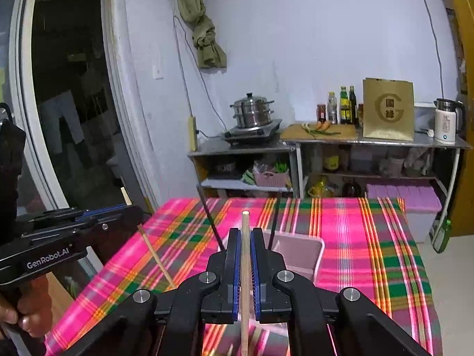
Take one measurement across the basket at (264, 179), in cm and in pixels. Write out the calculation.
Physical span ~ 21.1 cm
Opposite edges: (255, 179), (288, 179)
Span in pixels = 288 - 255 = 33 px
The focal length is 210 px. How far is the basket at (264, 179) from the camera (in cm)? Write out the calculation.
Depth = focal length * physical span / span in pixels = 210 * 21.1 / 33 = 134.3 cm
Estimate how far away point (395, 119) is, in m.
0.841
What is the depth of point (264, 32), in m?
1.288
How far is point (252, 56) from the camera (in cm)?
141.6
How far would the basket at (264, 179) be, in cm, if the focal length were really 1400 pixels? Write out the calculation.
Depth = focal length * physical span / span in pixels = 1400 * 21.1 / 33 = 895.2 cm
